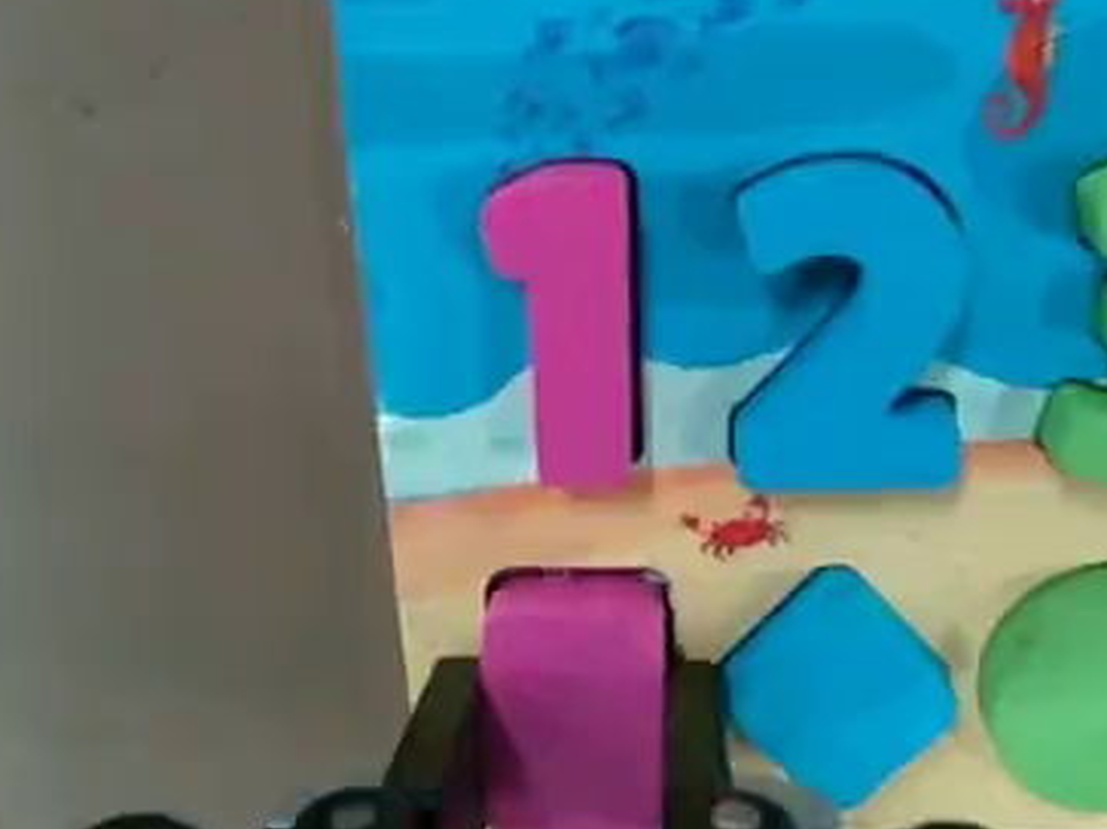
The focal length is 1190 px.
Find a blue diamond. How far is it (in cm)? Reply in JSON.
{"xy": [846, 681], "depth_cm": 14.5}
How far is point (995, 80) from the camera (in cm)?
12.6
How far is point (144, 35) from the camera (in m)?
0.13
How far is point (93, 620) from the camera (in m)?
0.16
